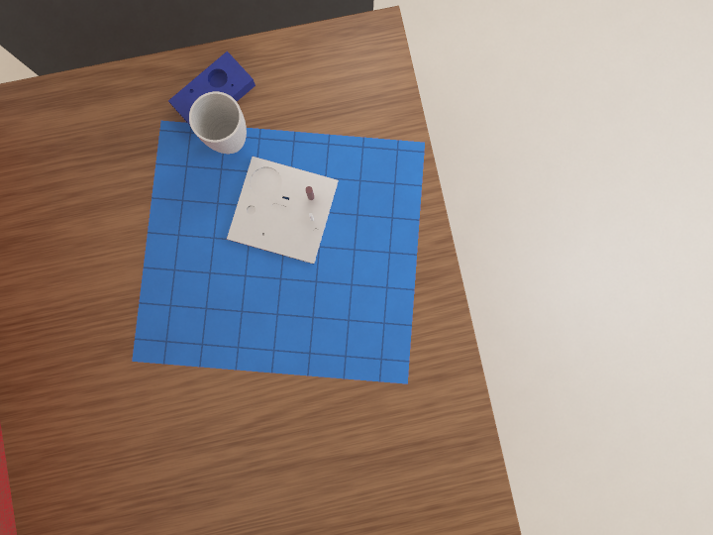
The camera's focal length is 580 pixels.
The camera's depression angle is 84°.
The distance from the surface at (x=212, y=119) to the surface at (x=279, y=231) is 212 mm.
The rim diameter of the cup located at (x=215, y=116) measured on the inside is 72 mm.
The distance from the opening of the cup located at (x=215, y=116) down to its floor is 104 mm.
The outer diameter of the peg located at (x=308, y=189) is 11 mm.
